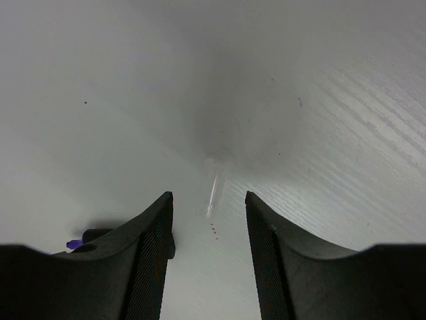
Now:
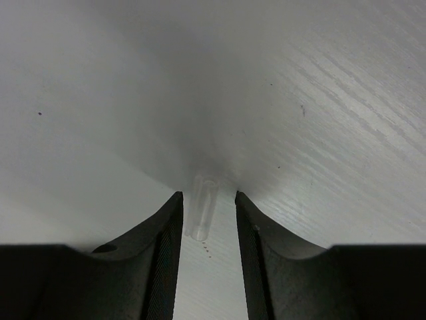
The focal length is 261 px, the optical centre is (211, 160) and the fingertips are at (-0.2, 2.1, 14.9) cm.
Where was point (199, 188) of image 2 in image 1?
[208, 170]
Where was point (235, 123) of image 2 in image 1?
[241, 113]
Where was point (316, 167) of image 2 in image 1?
[313, 155]
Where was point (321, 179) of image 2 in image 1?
[318, 167]
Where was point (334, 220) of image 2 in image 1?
[331, 207]
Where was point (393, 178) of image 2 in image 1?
[385, 167]
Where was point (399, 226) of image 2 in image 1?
[394, 216]
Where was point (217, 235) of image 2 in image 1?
[225, 217]
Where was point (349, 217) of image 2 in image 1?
[345, 205]
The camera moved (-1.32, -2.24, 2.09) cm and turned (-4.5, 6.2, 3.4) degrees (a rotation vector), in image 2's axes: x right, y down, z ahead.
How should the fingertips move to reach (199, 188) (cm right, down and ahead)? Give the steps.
Match in image 1: (208, 170)
Lens distortion: small
Corrected for the turn = (208, 170) rotated by (4.5, -6.2, -3.4) degrees = (180, 150)
Parallax in y = 150 - 188 = -38 px
Pixels from centre = 150 - 160 = -10 px
Depth = (focal length * move down - pixels from centre * move ahead) / parallax = (261 * (-2.24) - (-10) * 2.09) / (-38) = (-584.64 - (-20.9)) / (-38) = -563.74 / (-38) = 14.8 cm
Right of the camera = (x - centre x) * depth / focal length = (199 - 211) * 14.8 / 261 = -0.7 cm
Down from the camera = (y - centre y) * depth / focal length = (188 - 160) * 14.8 / 261 = 1.6 cm
Offset = (right, down, depth) - fingertips = (-0.7, 1.6, 14.8) - (-0.2, 2.1, 14.9) = (-0.5, -0.5, -0.1) cm
Between the fingers? yes
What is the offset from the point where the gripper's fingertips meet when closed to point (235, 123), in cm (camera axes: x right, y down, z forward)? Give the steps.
Match in image 1: (241, 113)
Lens distortion: small
Corrected for the turn = (241, 113) rotated by (4.5, -6.2, -3.4) degrees = (209, 91)
Parallax in y = 91 - 123 = -32 px
Pixels from centre = 91 - 160 = -69 px
Depth = (focal length * move down - pixels from centre * move ahead) / parallax = (261 * (-2.24) - (-69) * 2.09) / (-32) = (-584.64 - (-144.21)) / (-32) = -440.43 / (-32) = 13.8 cm
Right of the camera = (x - centre x) * depth / focal length = (235 - 211) * 13.8 / 261 = 1.3 cm
Down from the camera = (y - centre y) * depth / focal length = (123 - 160) * 13.8 / 261 = -2.0 cm
Offset = (right, down, depth) - fingertips = (1.3, -2.0, 13.8) - (-0.2, 2.1, 14.9) = (1.5, -4.1, -1.1) cm
Between the fingers? no
